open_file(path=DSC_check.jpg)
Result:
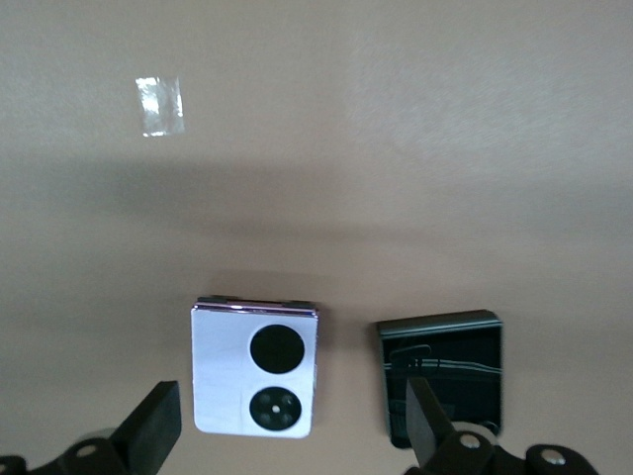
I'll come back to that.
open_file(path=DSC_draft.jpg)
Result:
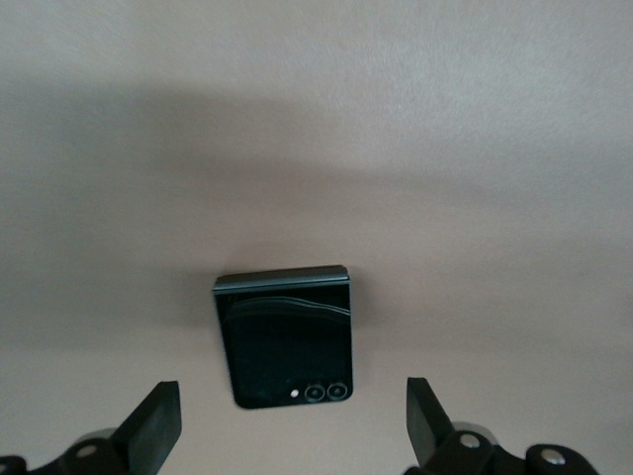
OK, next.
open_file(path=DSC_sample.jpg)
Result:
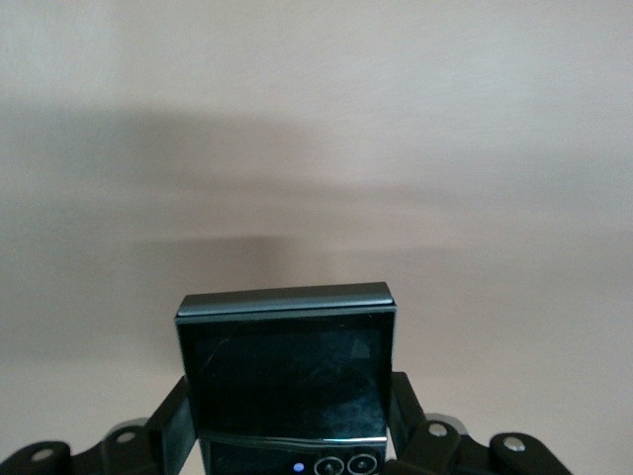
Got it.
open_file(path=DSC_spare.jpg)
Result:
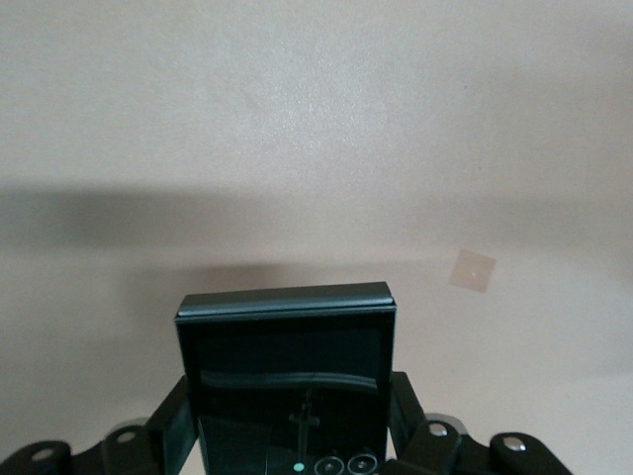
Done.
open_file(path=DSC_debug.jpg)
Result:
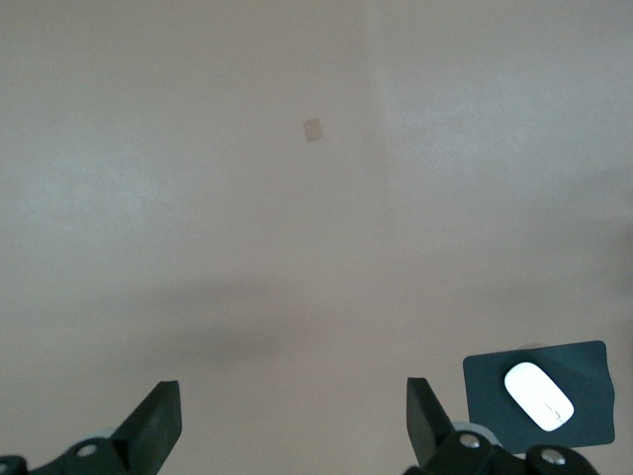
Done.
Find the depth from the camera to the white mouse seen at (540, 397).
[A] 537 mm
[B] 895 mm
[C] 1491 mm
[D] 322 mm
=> [A]
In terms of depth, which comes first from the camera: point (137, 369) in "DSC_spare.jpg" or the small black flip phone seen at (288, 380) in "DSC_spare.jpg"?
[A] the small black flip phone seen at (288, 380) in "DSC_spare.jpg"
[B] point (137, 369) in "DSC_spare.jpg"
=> [A]
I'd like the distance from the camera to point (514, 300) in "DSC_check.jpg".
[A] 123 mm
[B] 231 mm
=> [B]
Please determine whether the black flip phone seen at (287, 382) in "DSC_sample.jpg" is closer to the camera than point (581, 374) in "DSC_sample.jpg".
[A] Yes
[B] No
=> [A]
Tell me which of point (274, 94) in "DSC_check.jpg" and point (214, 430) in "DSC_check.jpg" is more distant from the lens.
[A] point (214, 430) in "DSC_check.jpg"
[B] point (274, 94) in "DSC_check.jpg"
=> [A]
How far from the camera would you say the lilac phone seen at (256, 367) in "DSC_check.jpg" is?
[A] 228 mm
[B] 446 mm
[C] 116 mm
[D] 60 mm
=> [A]
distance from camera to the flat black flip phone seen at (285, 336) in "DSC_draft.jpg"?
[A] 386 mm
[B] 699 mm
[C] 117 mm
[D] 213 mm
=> [D]
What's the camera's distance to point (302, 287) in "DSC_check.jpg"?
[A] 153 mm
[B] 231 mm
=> [B]
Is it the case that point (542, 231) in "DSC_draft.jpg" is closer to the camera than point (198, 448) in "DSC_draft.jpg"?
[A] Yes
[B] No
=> [A]
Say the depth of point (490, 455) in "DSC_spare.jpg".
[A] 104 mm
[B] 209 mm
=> [A]
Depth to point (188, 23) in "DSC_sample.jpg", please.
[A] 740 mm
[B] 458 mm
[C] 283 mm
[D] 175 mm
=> [D]
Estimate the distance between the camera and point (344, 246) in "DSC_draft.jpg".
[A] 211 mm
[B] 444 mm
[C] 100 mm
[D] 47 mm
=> [A]
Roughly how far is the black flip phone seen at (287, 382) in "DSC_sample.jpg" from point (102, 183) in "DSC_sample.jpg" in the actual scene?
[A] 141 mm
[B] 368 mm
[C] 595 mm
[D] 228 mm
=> [A]
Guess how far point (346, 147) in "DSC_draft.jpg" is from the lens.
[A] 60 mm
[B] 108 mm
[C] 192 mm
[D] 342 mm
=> [C]
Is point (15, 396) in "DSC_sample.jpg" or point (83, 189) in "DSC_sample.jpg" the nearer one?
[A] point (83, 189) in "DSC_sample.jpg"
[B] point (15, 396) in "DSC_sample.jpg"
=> [A]
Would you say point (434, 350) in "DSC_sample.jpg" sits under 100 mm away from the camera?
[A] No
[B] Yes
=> [A]
